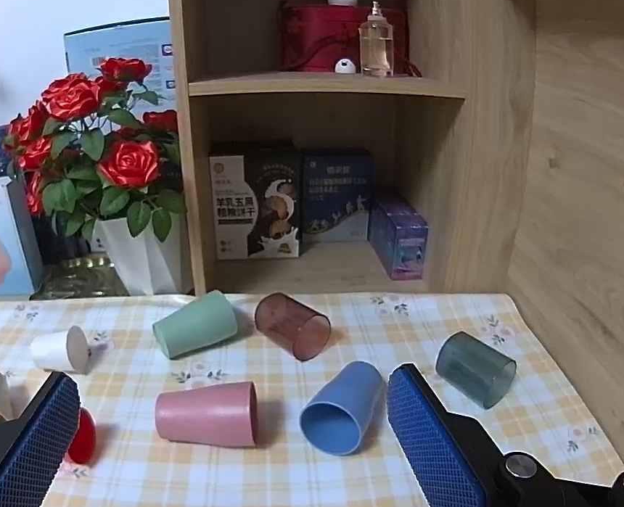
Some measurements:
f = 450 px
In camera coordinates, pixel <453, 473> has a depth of 8.3 centimeters.
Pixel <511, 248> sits 75.0 centimeters from the camera.
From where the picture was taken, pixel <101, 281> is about 82.8 centimeters away.
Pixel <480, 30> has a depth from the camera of 58.6 centimeters.
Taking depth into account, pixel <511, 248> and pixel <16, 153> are 88.7 centimeters apart.
